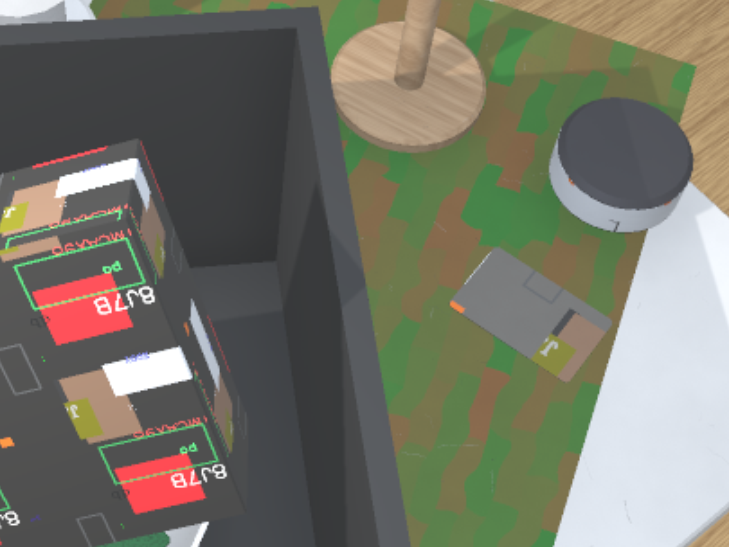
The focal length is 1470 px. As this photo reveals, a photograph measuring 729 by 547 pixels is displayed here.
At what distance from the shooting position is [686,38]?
214.7 centimetres

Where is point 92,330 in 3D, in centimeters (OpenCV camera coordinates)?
(-10.5, 2.2, 56.6)

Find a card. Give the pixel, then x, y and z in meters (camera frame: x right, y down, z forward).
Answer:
[531, 313], at (0.101, 0.025, 0.893)

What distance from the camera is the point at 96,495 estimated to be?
61.2cm

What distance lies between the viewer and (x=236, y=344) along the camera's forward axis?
2.824 ft

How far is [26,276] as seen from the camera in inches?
21.69

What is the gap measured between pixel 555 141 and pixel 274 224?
214 millimetres

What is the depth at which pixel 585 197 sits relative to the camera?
0.908m

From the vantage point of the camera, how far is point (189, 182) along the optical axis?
806 millimetres

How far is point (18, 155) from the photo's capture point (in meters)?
0.761

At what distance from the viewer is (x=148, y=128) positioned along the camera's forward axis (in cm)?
75.8

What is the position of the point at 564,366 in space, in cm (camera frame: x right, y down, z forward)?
(11.8, 5.5, 87.7)

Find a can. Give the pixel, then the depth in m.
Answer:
[620, 164], 0.914 m
